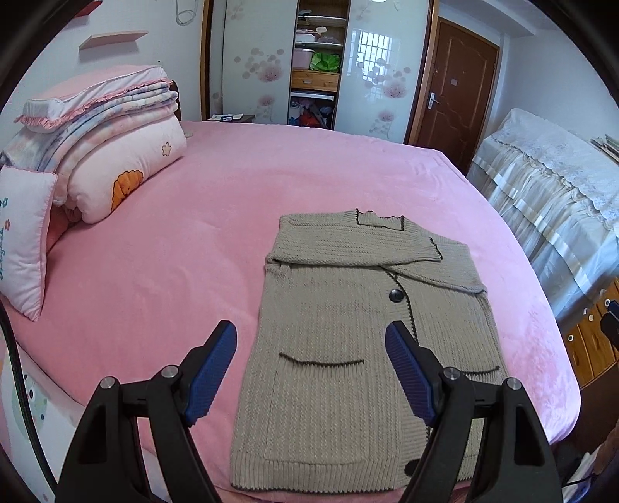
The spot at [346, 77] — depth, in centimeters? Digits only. 159.6
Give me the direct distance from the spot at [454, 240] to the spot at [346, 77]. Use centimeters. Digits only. 183.1
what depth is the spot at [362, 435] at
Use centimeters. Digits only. 26.0
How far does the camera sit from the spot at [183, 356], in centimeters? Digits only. 32.6
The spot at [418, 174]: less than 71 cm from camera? No.
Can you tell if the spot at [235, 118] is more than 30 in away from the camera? Yes.
